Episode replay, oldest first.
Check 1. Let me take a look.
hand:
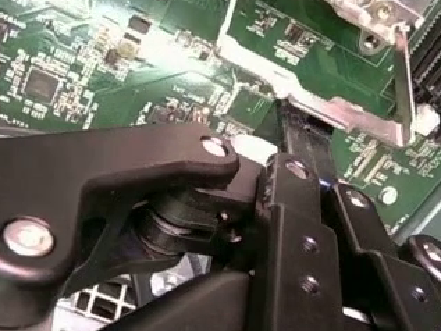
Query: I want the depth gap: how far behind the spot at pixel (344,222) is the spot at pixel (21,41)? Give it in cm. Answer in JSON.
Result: {"answer_cm": 8.7}
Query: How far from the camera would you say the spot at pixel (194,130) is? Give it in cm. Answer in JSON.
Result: {"answer_cm": 11.9}
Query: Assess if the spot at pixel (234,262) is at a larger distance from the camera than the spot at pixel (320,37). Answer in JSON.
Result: {"answer": false}
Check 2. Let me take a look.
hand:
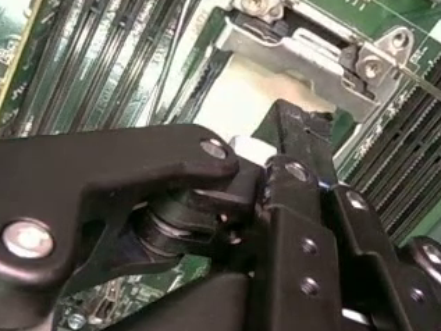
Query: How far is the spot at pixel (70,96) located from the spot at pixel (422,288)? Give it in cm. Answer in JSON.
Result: {"answer_cm": 14.3}
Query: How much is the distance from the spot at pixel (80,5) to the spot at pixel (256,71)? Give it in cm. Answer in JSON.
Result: {"answer_cm": 6.1}
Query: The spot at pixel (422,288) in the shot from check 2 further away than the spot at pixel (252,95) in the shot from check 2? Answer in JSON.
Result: {"answer": false}
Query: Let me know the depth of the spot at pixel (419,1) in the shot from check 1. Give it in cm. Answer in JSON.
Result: {"answer_cm": 18.8}
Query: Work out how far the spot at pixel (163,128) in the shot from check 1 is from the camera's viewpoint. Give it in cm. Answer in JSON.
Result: {"answer_cm": 11.4}
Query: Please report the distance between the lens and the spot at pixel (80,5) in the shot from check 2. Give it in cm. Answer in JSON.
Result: {"answer_cm": 18.0}
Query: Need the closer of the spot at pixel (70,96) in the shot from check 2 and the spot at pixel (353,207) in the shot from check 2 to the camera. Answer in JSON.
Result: {"answer": "spot at pixel (353,207) in the shot from check 2"}
